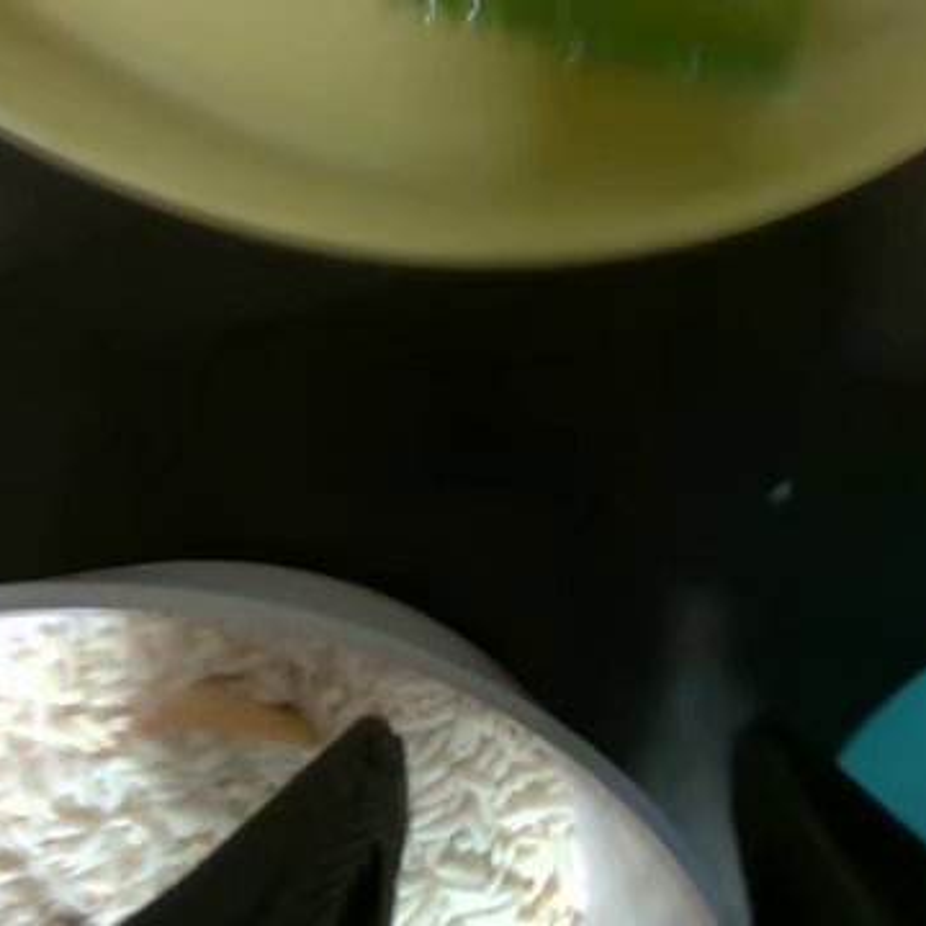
Looking at the image, how far left or right of the fingertips is the yellow plate at pixel (338, 127)?
A: left by 24 millimeters
B: right by 24 millimeters
A
Along the tool's pointing axis, how far past the tip is the yellow plate at pixel (338, 127)?
A: 30 millimeters
B: 15 millimeters
C: 61 millimeters
A
Based on the hand-eye camera, up or down to aim at the yellow plate at pixel (338, 127)?
A: down
B: up
B
